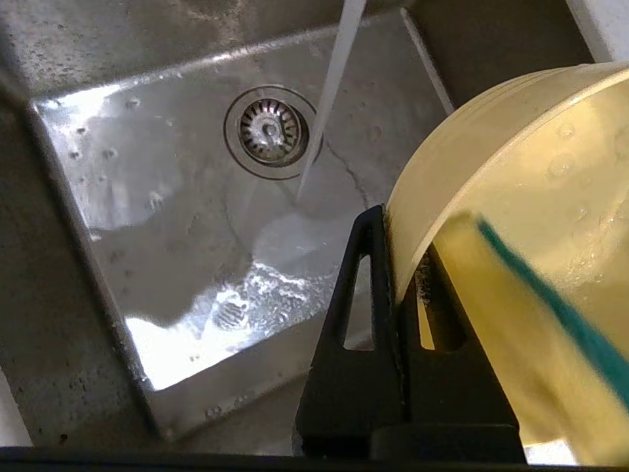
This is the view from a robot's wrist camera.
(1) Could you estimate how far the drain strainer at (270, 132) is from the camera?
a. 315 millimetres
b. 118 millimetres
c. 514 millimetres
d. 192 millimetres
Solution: c. 514 millimetres
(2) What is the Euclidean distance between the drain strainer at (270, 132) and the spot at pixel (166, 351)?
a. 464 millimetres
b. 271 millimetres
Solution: b. 271 millimetres
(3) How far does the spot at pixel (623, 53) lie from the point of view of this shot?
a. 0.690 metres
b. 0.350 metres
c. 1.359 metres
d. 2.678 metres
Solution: b. 0.350 metres
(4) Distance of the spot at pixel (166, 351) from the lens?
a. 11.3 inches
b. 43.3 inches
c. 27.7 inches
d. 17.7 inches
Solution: d. 17.7 inches
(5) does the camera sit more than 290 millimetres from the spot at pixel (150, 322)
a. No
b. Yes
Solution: b. Yes
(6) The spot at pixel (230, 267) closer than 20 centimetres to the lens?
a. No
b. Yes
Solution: a. No
